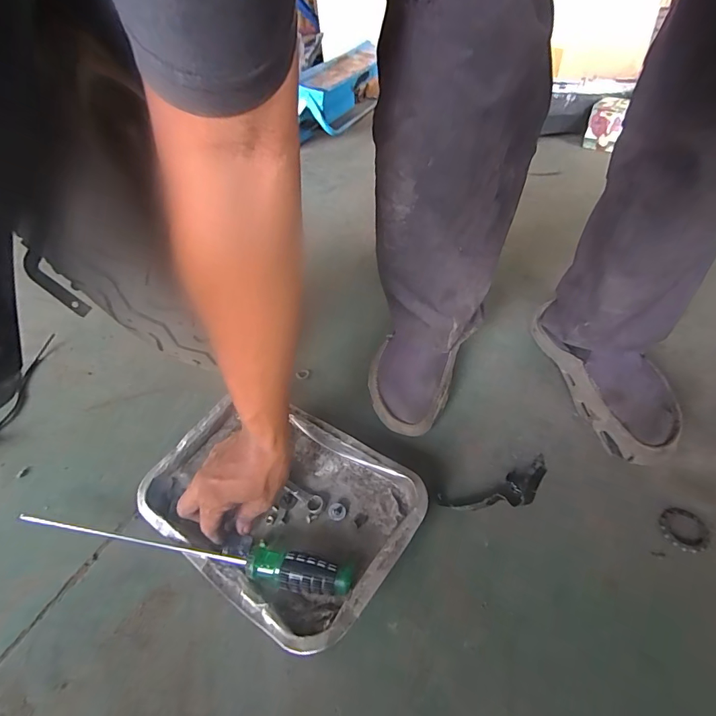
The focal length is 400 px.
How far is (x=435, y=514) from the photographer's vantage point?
1.431 ft

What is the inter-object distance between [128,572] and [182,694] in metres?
0.14

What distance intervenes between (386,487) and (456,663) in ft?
0.58

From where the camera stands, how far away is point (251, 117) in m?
0.22

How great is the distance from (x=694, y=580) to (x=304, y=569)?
0.38 m

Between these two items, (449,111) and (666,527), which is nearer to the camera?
(449,111)

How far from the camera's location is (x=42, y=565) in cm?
44.3

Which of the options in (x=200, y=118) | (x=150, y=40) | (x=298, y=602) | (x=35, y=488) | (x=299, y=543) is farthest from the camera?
(x=35, y=488)

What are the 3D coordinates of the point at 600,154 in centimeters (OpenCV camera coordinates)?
(66.5, -54.9, 112.6)

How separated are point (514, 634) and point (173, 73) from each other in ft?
1.58

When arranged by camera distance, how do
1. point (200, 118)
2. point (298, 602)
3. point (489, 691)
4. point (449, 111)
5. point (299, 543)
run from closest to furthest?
1. point (200, 118)
2. point (449, 111)
3. point (489, 691)
4. point (298, 602)
5. point (299, 543)

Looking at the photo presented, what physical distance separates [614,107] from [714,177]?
99.6 cm

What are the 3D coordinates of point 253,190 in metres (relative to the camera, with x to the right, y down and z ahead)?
(-0.060, -0.097, 0.247)

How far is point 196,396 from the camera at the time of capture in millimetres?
612

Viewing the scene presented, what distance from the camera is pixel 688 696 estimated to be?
303 millimetres

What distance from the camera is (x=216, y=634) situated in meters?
0.38

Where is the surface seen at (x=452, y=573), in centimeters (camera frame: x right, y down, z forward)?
(9.9, 22.3, 39.7)

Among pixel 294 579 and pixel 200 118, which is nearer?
pixel 200 118

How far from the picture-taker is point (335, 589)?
371 millimetres

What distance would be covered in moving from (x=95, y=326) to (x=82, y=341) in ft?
0.14

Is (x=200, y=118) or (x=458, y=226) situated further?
(x=458, y=226)

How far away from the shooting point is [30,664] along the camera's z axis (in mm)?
372

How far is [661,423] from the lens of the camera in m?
0.46
